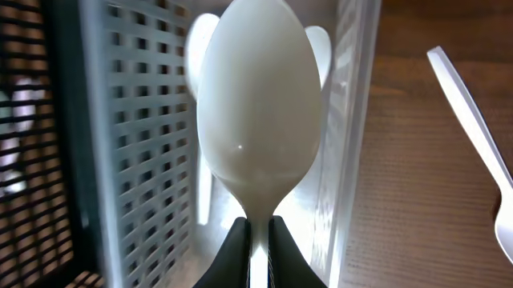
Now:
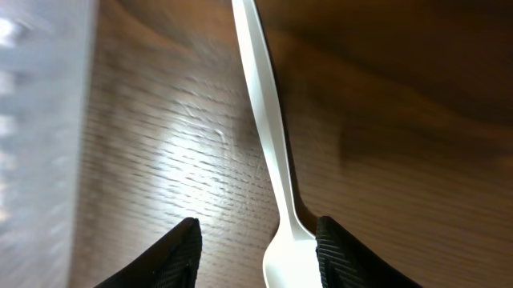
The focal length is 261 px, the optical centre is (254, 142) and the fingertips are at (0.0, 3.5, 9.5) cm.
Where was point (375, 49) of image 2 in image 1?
out of view
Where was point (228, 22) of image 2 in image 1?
[427, 70]
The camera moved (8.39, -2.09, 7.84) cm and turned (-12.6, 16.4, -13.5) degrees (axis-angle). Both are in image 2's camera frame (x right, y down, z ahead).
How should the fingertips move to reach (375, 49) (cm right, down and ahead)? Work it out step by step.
Same point in image 1: out of view, so can't triangulate
Estimated depth ≈ 10.1 cm
Right of the camera = (x - centre x) * depth / focal length = (375 - 254) * 10.1 / 261 = 4.7 cm
Down from the camera = (y - centre y) * depth / focal length = (49 - 142) * 10.1 / 261 = -3.6 cm
From the fingertips = (right, down, depth) - fingertips = (4.7, -3.6, 10.1) - (0.0, 3.5, 9.5) = (4.7, -7.1, 0.6) cm
Between the fingers? no
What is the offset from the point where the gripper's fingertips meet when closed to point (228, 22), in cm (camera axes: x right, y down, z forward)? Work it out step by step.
Same point in image 1: (427, 70)
Lens distortion: small
Without the rotation = (427, 70) rotated by (12.6, -16.4, 13.5) degrees = (359, 51)
Disparity in x = 359 - 228 = 131 px
Pixels from centre = 359 - 254 = 105 px
Depth = (focal length * move right - pixels from centre * move ahead) / disparity = (261 * 8.39 - 105 * 7.84) / 131 = (2189.79 - 823.2) / 131 = 1366.59 / 131 = 10.4 cm
Right of the camera = (x - centre x) * depth / focal length = (228 - 254) * 10.4 / 261 = -1.0 cm
Down from the camera = (y - centre y) * depth / focal length = (22 - 142) * 10.4 / 261 = -4.8 cm
From the fingertips = (right, down, depth) - fingertips = (-1.0, -4.8, 10.4) - (0.0, 3.5, 9.5) = (-1.0, -8.3, 0.9) cm
Between the fingers? no
